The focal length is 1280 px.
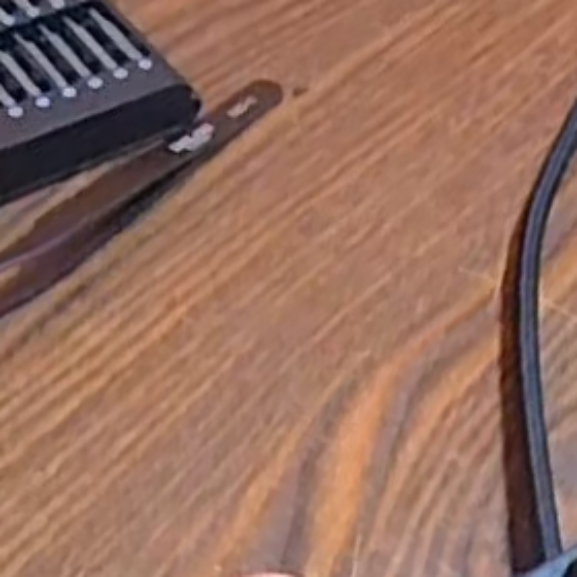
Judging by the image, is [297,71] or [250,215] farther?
[297,71]

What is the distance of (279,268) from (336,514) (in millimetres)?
66

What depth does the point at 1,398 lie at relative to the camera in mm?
265

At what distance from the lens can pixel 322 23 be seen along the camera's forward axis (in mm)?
353

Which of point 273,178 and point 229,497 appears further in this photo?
point 273,178

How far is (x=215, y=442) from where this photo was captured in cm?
25.8

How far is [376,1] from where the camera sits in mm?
363

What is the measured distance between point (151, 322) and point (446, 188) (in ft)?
0.266

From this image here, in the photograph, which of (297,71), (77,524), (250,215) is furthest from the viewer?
(297,71)

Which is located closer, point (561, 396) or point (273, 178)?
point (561, 396)

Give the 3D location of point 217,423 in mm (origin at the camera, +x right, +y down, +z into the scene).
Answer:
(-14, 27, 261)

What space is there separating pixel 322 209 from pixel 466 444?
0.074 meters

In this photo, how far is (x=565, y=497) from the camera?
0.249 m

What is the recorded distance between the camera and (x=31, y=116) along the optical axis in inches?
11.91

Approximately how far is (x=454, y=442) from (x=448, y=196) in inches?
2.87

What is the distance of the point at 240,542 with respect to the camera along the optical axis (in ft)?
0.794

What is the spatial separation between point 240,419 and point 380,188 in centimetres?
7.7

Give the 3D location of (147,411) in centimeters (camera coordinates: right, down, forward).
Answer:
(-2.9, 2.5, 26.3)

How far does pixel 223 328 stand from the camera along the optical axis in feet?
0.911

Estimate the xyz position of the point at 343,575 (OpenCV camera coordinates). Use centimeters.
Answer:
(1.0, 5.3, 23.7)

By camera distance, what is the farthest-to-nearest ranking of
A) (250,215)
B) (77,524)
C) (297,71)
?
(297,71)
(250,215)
(77,524)

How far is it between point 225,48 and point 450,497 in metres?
0.150

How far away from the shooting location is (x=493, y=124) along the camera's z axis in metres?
0.325
